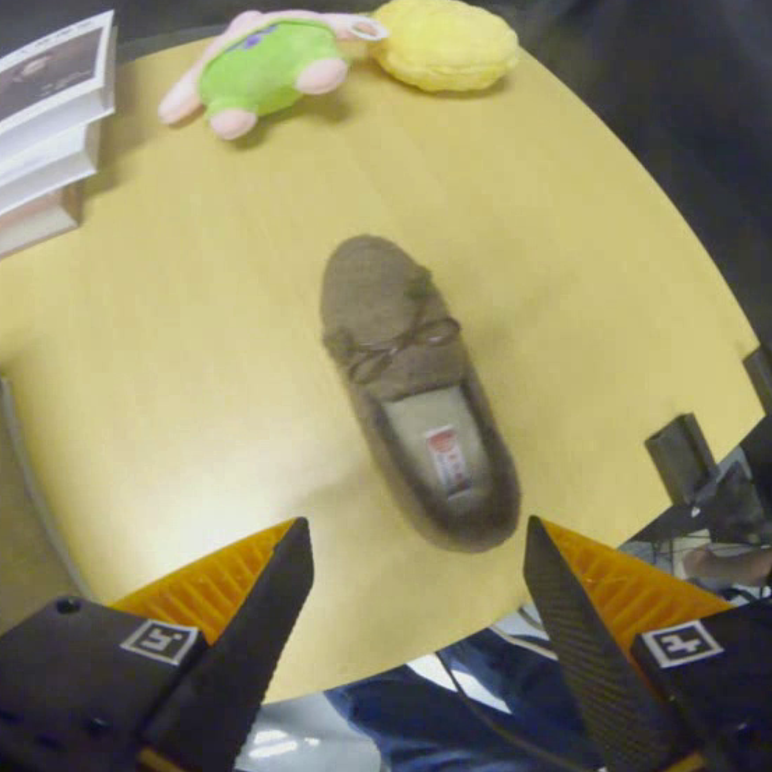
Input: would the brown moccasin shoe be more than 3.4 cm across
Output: yes
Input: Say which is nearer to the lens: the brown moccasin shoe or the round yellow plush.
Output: The brown moccasin shoe is the nearer one.
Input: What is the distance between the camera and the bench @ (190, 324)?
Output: Roughly 30.5 cm.
